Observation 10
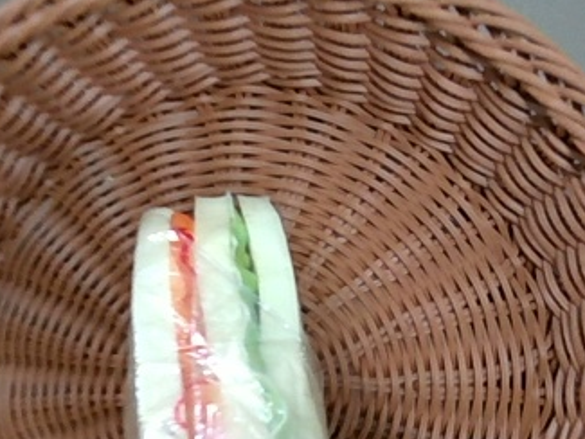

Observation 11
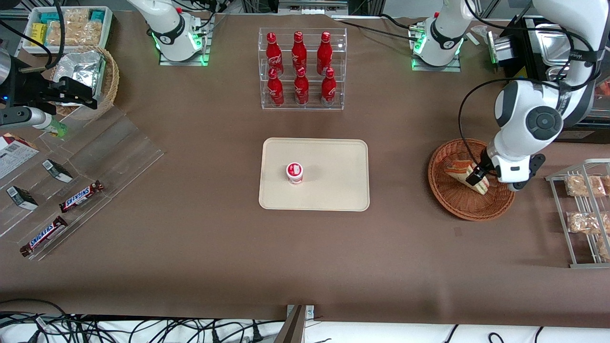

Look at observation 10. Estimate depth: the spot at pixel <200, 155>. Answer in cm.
26.1
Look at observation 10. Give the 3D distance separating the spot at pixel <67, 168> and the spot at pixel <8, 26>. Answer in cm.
6.1
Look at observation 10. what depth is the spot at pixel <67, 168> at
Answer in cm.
26.9
